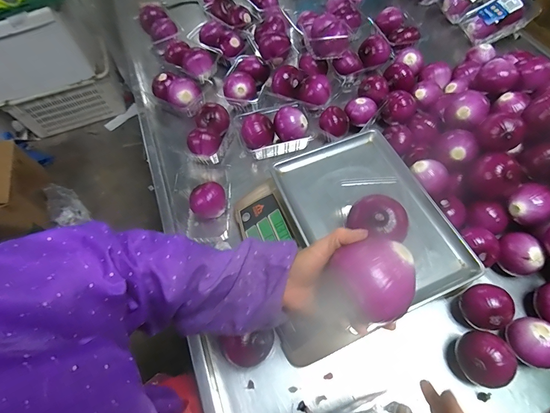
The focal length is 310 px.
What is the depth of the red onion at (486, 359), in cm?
49.9
